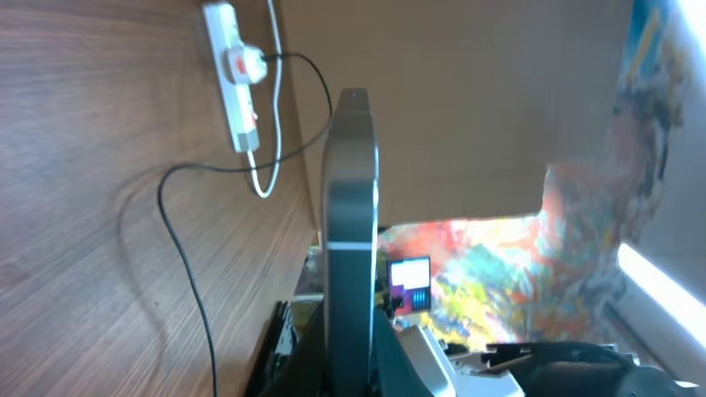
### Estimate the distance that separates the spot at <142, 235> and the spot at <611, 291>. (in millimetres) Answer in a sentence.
distance from the spot at <142, 235> to the spot at <611, 291> is roughly 3349 millimetres

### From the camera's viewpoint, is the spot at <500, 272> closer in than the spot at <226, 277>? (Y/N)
N

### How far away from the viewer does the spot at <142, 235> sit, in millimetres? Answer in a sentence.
Along the camera's viewing axis, the spot at <142, 235> is 332 millimetres out.

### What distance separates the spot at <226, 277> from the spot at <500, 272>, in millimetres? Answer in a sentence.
The 3D distance between the spot at <226, 277> and the spot at <500, 272> comes to 2637 millimetres.

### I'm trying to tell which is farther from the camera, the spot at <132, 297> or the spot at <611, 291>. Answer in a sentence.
In this photo, of the spot at <132, 297> and the spot at <611, 291>, the more distant one is the spot at <611, 291>.

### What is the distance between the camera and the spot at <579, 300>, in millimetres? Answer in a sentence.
From the viewpoint of this photo, the spot at <579, 300> is 2802 millimetres away.

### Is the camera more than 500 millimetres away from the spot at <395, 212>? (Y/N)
Y

